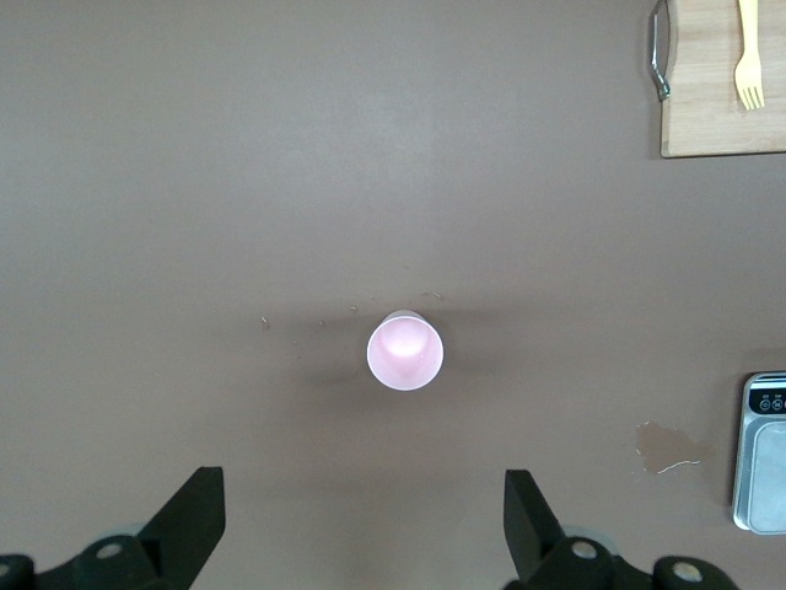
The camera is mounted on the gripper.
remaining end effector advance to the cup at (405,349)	39cm
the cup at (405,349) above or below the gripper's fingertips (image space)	above
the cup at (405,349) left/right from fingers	right 2cm
